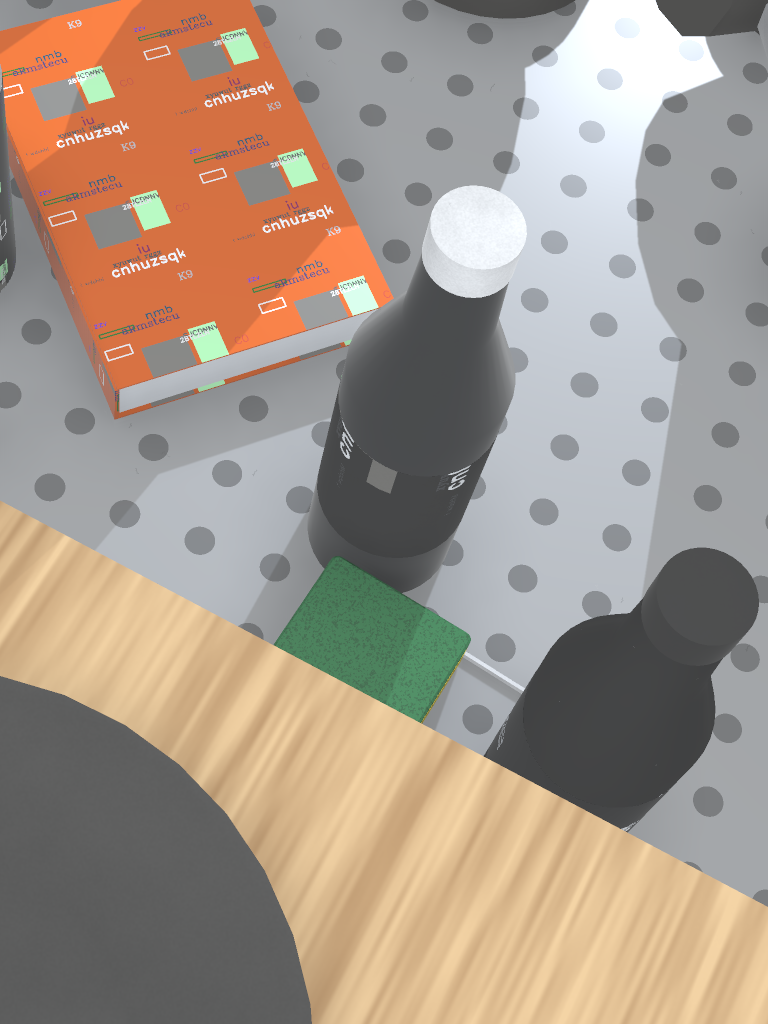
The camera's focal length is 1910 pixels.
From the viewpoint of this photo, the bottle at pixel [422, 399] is 0.640m away.
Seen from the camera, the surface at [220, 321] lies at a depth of 0.791m.
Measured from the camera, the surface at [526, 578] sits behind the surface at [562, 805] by 0.351m.
